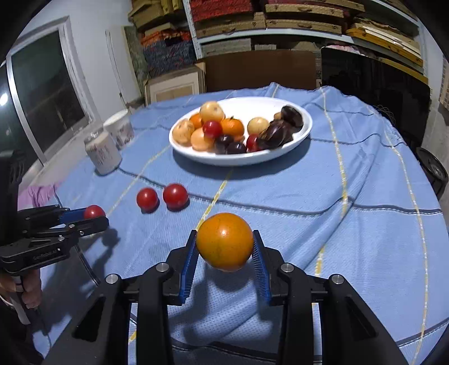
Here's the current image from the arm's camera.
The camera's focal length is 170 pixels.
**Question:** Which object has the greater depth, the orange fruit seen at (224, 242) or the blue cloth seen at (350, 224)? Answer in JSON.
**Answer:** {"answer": "blue cloth"}

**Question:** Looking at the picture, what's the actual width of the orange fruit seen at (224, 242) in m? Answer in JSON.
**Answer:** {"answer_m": 0.037}

